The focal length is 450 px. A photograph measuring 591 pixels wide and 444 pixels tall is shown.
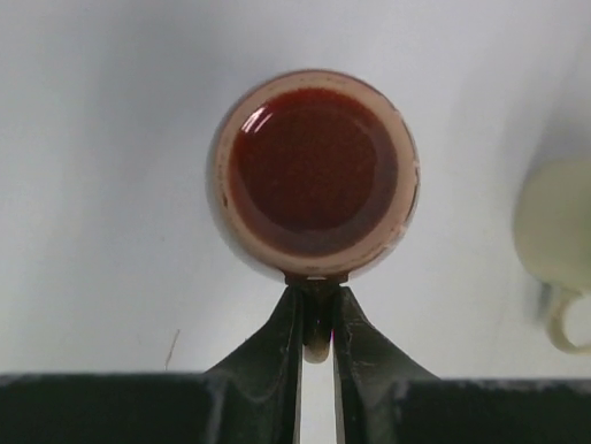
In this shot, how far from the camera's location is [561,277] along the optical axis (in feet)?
0.852

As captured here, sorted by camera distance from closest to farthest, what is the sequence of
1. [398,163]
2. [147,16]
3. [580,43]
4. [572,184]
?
1. [398,163]
2. [147,16]
3. [572,184]
4. [580,43]

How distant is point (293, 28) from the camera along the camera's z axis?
0.235m

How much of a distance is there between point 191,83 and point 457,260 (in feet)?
0.602

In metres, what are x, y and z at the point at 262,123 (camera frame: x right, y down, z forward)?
(-0.007, -0.020, 0.093)

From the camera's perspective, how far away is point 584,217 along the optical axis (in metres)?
0.234

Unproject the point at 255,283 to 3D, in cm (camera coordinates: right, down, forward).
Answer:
(-2.1, 3.3, 24.3)

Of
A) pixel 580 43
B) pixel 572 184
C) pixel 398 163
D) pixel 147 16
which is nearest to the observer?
pixel 398 163

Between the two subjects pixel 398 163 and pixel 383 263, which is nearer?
pixel 398 163

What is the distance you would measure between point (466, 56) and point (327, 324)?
0.205 m

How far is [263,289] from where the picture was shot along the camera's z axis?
24.5cm

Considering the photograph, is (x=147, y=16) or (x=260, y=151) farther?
(x=147, y=16)

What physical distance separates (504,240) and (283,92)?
0.238 metres

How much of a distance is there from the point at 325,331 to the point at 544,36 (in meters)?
0.253

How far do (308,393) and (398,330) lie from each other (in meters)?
0.066

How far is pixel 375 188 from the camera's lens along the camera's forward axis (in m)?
0.094

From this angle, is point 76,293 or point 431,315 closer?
point 76,293

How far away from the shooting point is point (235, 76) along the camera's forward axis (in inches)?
9.08

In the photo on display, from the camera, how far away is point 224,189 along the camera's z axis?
0.092m

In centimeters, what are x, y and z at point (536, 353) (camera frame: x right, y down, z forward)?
(16.8, 9.2, 29.8)

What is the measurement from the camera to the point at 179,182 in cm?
22.9

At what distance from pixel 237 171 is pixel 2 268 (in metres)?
0.175

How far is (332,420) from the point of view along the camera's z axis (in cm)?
26.3
